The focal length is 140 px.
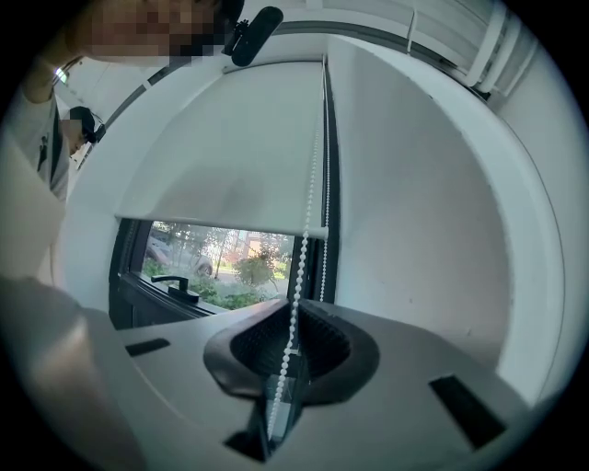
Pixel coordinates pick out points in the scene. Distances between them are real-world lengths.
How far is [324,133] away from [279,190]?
0.216m

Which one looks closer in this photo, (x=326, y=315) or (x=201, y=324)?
(x=201, y=324)

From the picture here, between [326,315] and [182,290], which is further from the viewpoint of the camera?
[182,290]

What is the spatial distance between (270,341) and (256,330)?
0.072ft

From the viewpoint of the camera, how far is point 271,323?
0.078 m

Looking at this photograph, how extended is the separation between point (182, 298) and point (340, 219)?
45.4 cm

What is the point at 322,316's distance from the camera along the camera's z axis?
7.5 centimetres

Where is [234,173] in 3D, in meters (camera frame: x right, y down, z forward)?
(-0.138, -0.138, 0.289)

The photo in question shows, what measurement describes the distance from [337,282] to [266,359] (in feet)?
0.631

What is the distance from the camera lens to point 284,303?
0.095m

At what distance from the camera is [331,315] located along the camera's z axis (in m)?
0.075

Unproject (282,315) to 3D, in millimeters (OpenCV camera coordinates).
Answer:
(-9, 56, 88)

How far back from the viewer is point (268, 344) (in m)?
0.074

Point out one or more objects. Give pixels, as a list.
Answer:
- blind (230,156)

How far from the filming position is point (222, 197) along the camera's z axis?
0.278 meters

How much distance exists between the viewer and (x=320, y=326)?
2.88 inches

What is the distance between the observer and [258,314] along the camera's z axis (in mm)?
75
